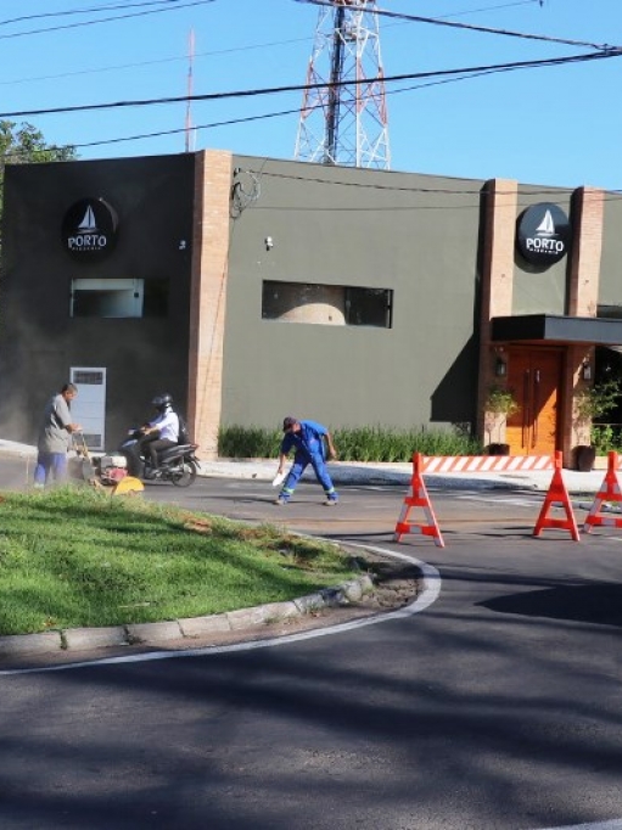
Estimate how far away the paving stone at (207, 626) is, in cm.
949.2
